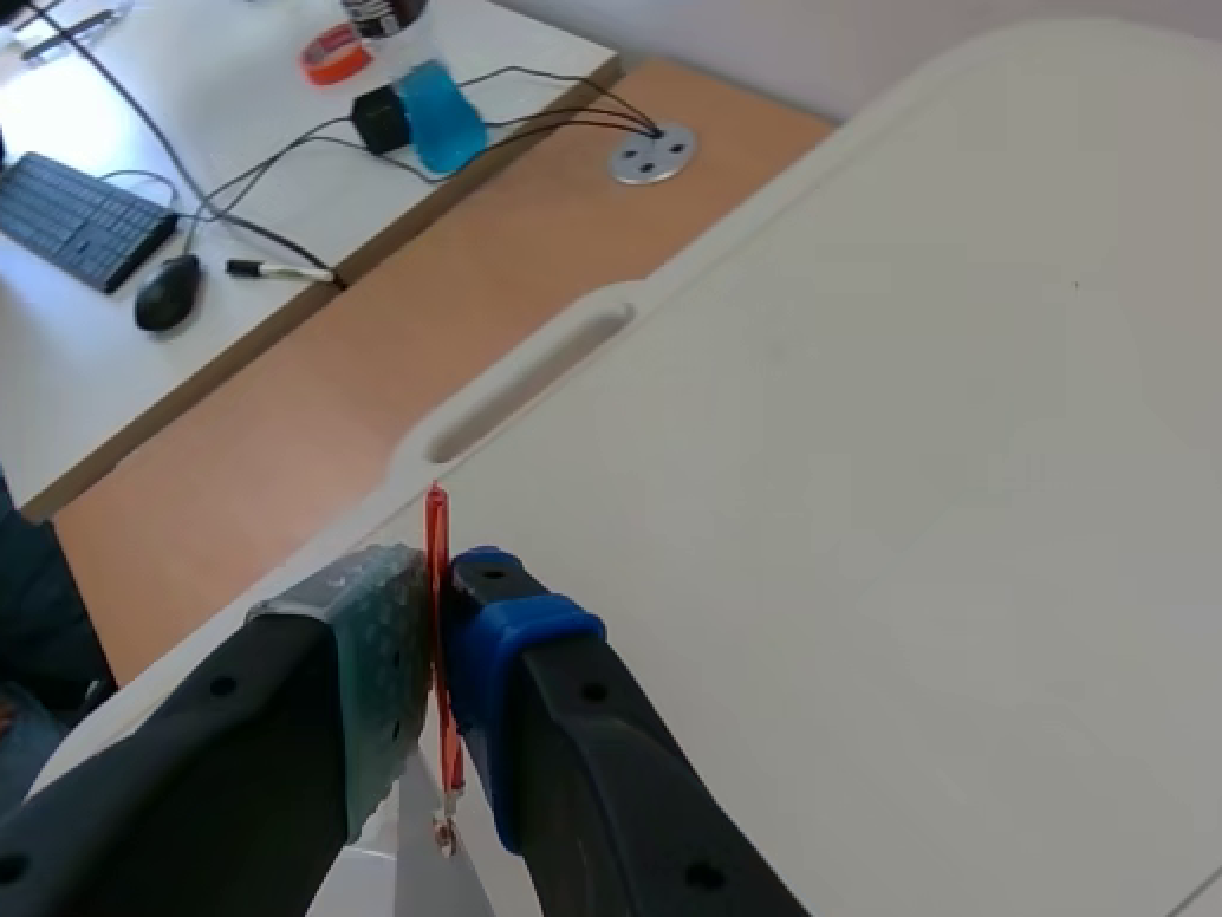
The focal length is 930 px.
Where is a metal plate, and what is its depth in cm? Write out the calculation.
Location: (646, 159)
Endpoints: (610, 172), (694, 139)
Apparent span = √((694 - 610)² + (172 - 139)²) = 90 px
Actual span ≈ 7.4 cm
Depth = focal length × actual span / apparent span = 930 × 7.4 / 90 = 76.5 cm
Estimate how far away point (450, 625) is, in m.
0.122
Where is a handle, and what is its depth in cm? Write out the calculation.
Location: (568, 341)
Endpoints: (391, 477), (634, 288)
Apparent span = √((634 - 391)² + (477 - 288)²) = 308 px
Actual span ≈ 12.8 cm
Depth = focal length × actual span / apparent span = 930 × 12.8 / 308 = 38.6 cm
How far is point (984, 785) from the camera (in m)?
0.238
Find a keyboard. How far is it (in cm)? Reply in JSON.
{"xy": [79, 223], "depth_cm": 104.3}
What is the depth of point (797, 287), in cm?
34.8
